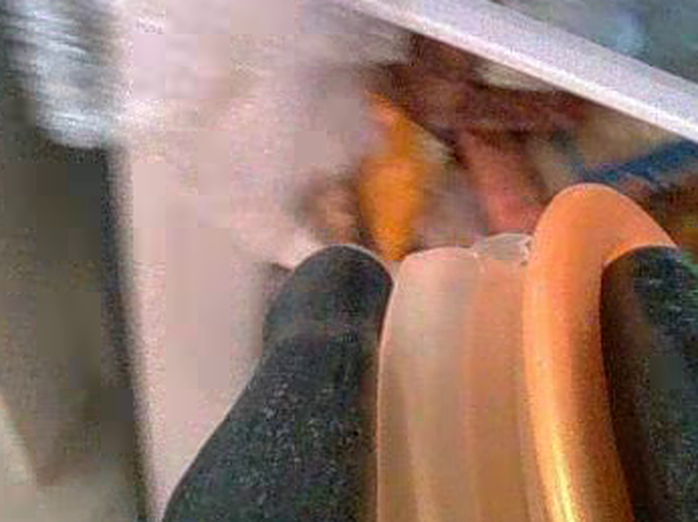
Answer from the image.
estimated depth of point (624, 474) (cm) ... 7.2
point (547, 113) observed depth (cm) ... 53.8
further back: point (305, 414) or point (473, 341) ... point (473, 341)
point (279, 140) depth (cm) ... 44.9
est. distance point (279, 140) to point (547, 113) (cm) ... 19.5
point (604, 476) distance from lens (cm) ... 7.0
Distance (point (305, 414), point (624, 474)) (cm) ... 2.9
